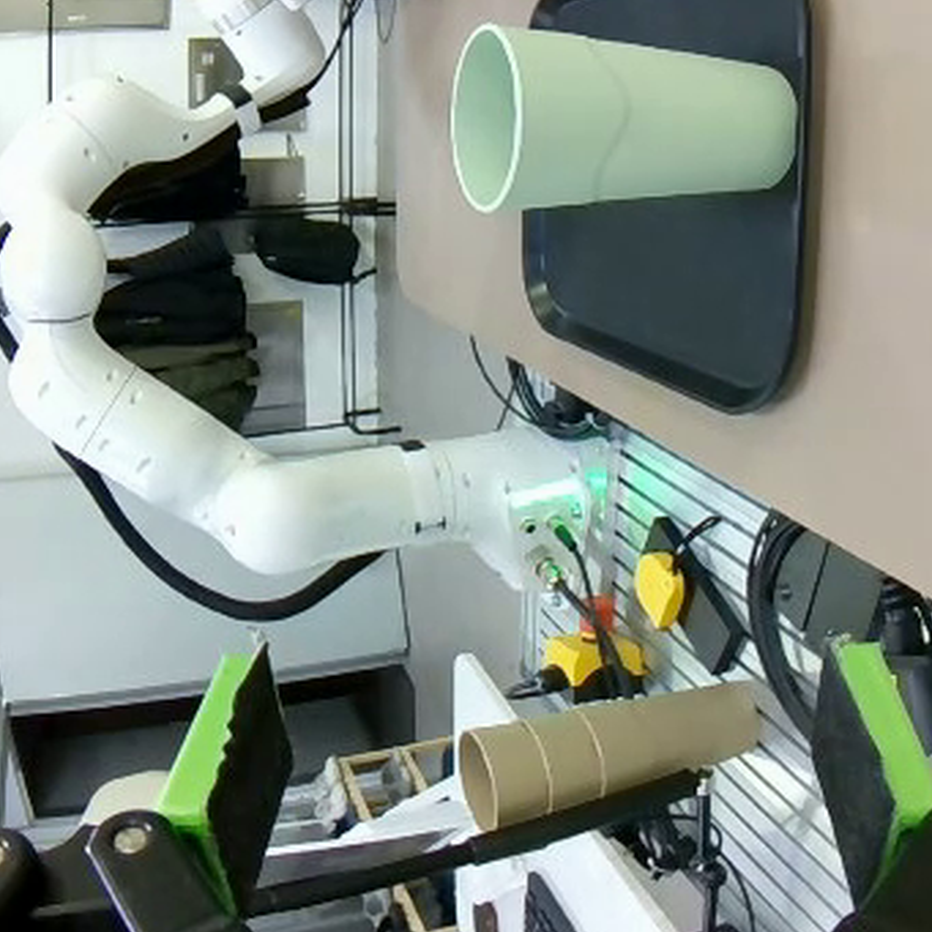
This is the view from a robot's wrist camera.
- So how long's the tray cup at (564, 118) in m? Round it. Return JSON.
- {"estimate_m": 0.17}
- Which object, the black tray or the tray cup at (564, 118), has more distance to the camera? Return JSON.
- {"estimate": "black tray"}
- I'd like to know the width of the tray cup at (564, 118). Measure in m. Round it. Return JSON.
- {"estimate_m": 0.07}
